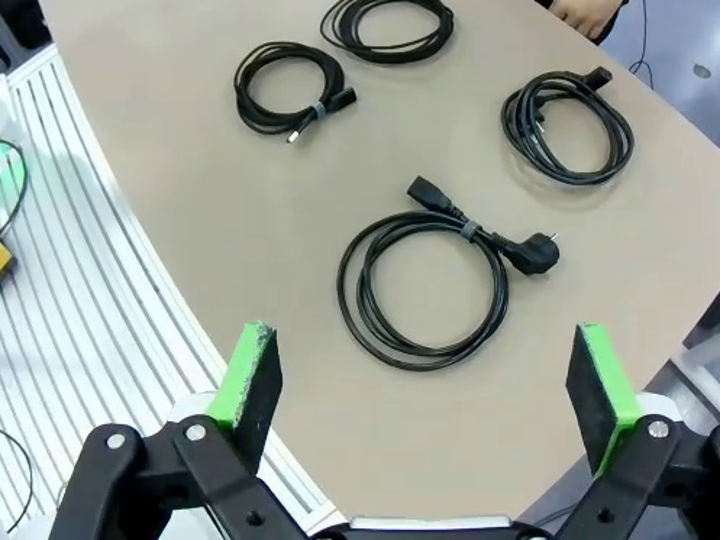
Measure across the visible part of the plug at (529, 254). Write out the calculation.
True size ≈ 5.4 cm
Endpoints: (504, 257), (559, 252)
Apparent size = √((559 − 504)² + (257 − 252)²) = 55 px
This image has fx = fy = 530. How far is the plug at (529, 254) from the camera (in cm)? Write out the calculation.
Distance from the camera = focal length × true size ÷ apparent size = 530 × 5.4 ÷ 55 = 52.0 cm
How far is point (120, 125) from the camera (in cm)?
59.4
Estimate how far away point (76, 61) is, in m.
0.65
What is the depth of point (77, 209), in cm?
70.2
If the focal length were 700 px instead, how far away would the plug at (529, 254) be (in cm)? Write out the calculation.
Distance from the camera = focal length × true size ÷ apparent size = 700 × 5.4 ÷ 55 = 68.7 cm
